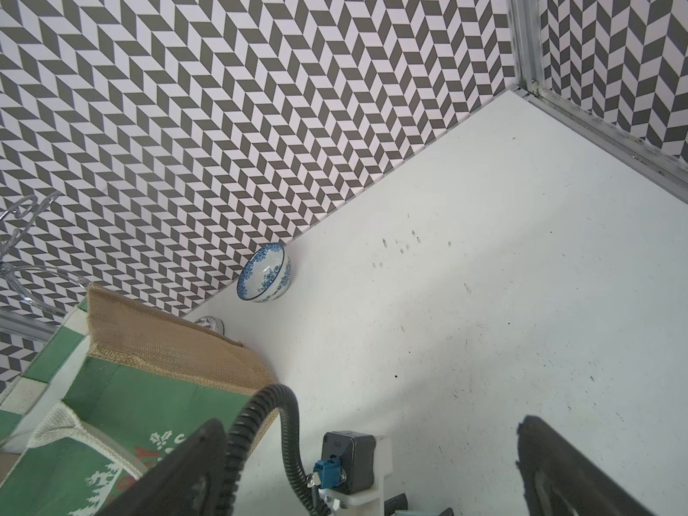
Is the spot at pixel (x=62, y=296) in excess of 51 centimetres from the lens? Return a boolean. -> True
